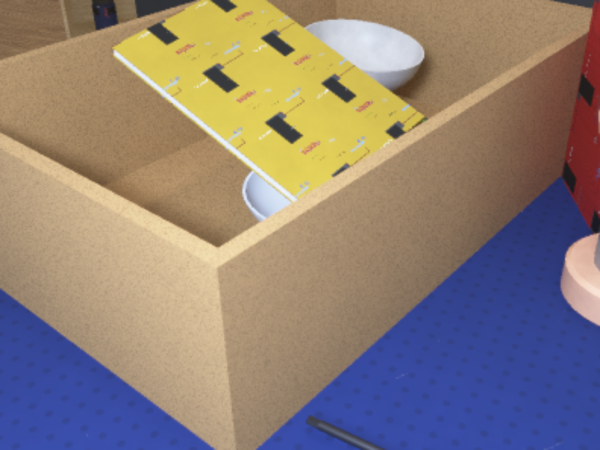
**Question:** Between the point at [575, 71] and the point at [331, 329], which is further from where the shot was taken?
**Answer:** The point at [575, 71]

**Question:** How far is the book at [267, 90] from me, looking through this camera?
**Answer:** 65.4 centimeters

**Question:** Looking at this photo, what's the depth of the point at [270, 159]?
**Answer:** 60.8 centimeters

**Question:** Out of the point at [100, 15] and the point at [496, 47], which is closer in?
**Answer:** The point at [496, 47]

**Question:** How far away does the point at [184, 297] sit from the point where this was shot?
**Answer:** 45.9 centimeters

